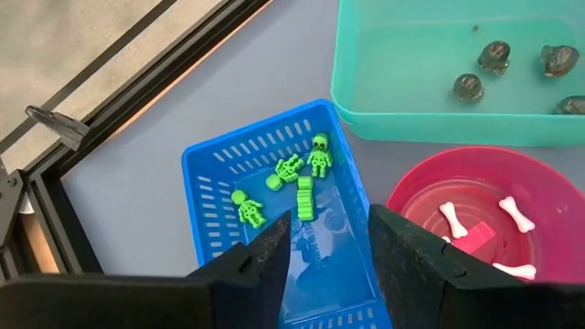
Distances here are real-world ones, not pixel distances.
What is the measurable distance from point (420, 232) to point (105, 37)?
5.786 feet

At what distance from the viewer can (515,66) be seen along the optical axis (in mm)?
233

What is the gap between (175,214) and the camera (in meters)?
0.262

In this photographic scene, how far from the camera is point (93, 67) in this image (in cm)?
137.5

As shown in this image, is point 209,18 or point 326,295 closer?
point 326,295

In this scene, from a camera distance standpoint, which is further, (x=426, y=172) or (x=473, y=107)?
(x=473, y=107)

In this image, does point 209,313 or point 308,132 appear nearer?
point 209,313

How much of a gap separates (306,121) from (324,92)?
0.213 ft

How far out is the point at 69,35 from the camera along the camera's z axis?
147.6 cm

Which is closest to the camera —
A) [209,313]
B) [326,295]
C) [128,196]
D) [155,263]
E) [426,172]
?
[209,313]

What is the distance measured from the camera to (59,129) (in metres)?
0.274

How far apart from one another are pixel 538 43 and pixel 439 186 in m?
0.145

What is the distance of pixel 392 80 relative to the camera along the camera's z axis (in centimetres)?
25.1

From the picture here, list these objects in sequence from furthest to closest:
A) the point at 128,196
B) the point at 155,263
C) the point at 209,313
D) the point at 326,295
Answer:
1. the point at 128,196
2. the point at 155,263
3. the point at 326,295
4. the point at 209,313

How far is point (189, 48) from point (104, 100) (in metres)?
0.100

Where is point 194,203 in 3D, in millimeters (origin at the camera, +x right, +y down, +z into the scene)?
(-68, 24, 200)

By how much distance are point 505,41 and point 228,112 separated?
0.795 ft

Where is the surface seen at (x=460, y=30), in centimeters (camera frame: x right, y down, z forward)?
(14.1, -11.7, 25.0)

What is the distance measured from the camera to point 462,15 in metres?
0.249

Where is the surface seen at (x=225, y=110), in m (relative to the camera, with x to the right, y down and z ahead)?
(-0.065, -0.054, 0.277)

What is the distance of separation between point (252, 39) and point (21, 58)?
1877 millimetres

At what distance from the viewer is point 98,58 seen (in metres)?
1.384

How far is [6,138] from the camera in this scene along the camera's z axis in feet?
4.198
